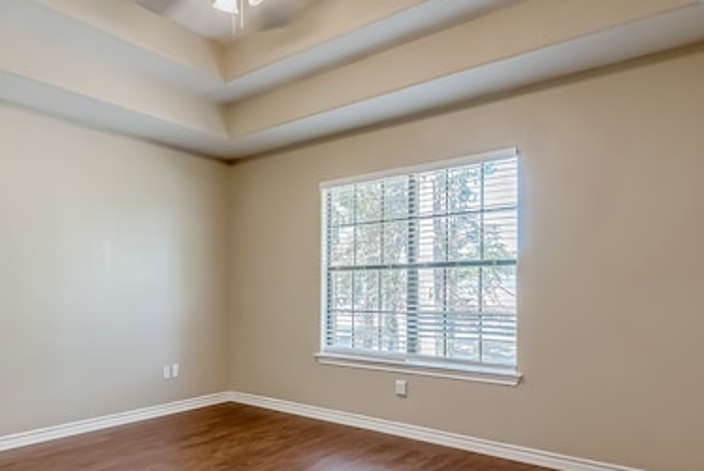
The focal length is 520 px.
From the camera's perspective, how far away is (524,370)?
371 centimetres

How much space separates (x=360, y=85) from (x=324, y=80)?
35 centimetres

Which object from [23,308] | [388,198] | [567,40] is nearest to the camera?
[567,40]

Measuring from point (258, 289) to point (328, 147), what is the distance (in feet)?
5.22

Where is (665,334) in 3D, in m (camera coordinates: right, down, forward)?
(1.82, 0.60, 3.26)

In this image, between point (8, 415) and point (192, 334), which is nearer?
point (8, 415)

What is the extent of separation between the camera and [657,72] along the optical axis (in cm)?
343

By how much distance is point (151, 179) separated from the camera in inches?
189

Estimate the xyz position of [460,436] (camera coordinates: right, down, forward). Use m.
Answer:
(0.79, 1.51, 3.92)

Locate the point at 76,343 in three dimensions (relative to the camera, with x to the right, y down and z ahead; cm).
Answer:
(-231, 90, 408)

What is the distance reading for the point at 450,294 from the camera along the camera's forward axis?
415 centimetres

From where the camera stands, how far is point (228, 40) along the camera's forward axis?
410cm

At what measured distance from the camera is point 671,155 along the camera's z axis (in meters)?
3.34

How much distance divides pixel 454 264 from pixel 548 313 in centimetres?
78

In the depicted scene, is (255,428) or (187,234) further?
(187,234)

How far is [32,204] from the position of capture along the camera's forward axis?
12.7ft

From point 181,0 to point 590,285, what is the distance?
3.21m

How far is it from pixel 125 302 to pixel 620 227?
3.90 m

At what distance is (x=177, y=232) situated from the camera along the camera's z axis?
502 cm

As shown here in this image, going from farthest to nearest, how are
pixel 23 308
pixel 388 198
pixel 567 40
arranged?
pixel 388 198 → pixel 23 308 → pixel 567 40

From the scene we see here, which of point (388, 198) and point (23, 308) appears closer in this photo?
point (23, 308)

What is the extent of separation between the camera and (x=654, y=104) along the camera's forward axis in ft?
11.2

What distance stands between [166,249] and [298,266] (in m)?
1.29
